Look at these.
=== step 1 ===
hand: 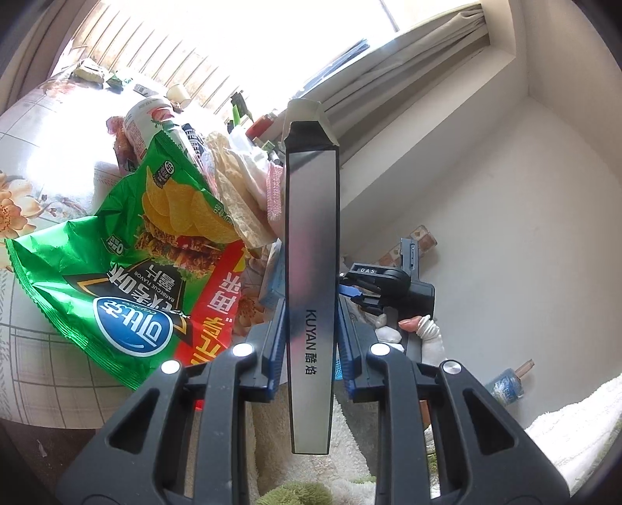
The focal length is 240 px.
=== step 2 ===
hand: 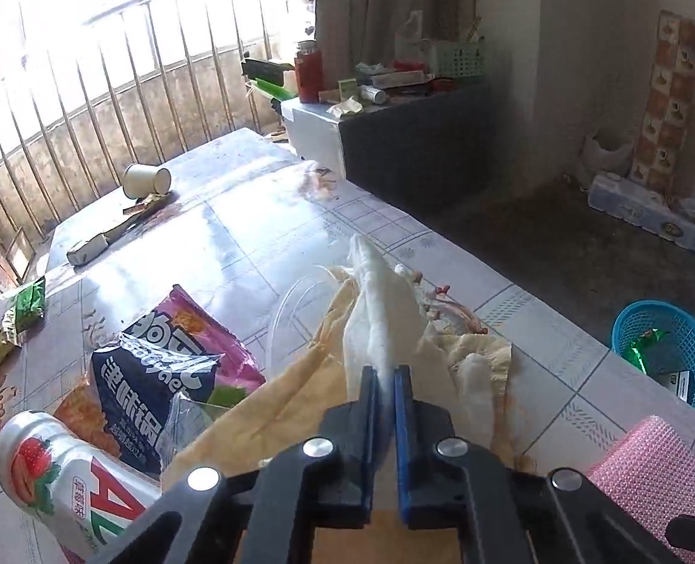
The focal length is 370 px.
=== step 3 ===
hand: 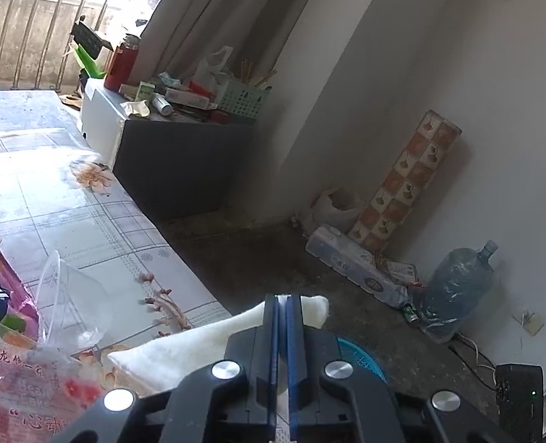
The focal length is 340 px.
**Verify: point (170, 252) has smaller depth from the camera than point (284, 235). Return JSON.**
{"result": true}

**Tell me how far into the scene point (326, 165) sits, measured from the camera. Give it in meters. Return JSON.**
{"result_m": 1.62}

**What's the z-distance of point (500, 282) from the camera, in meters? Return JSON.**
{"result_m": 1.39}

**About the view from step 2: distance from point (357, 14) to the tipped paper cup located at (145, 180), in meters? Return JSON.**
{"result_m": 0.89}

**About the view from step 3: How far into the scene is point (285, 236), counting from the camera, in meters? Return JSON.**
{"result_m": 1.58}

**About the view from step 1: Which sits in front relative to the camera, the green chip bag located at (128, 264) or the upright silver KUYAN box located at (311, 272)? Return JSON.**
{"result": "upright silver KUYAN box"}

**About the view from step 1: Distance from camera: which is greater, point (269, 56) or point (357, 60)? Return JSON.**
{"result": "point (269, 56)"}

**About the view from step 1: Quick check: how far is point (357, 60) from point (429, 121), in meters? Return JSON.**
{"result_m": 0.62}

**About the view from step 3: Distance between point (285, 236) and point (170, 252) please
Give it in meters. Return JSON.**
{"result_m": 1.17}

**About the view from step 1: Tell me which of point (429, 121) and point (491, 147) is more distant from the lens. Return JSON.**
{"result": "point (491, 147)"}

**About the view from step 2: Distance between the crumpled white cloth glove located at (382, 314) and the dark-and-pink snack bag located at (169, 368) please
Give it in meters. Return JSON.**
{"result_m": 0.13}

